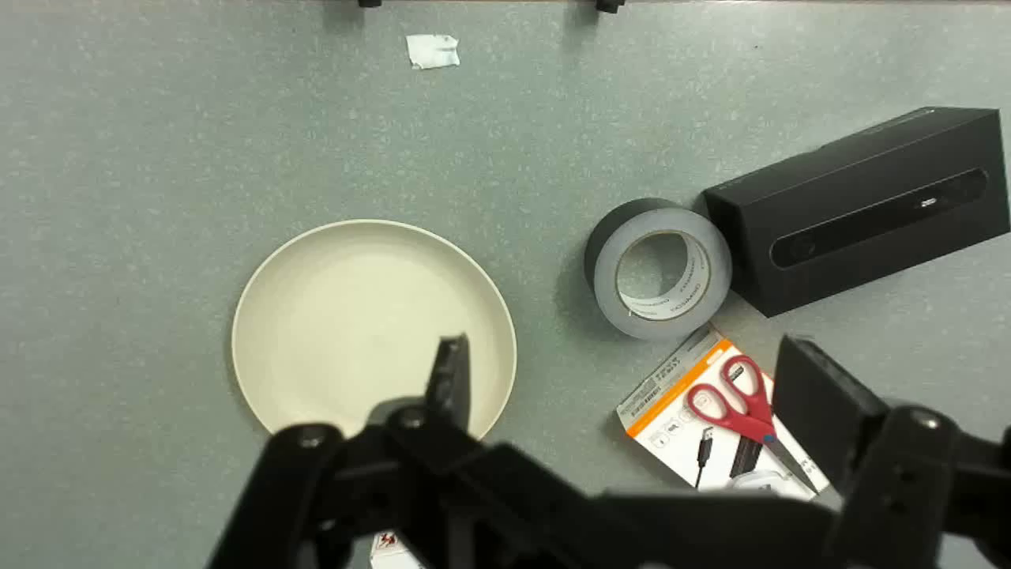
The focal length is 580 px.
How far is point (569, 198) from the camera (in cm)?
51.8
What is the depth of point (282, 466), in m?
0.101
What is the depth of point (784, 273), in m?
0.458
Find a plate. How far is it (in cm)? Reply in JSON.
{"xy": [366, 289], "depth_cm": 53.2}
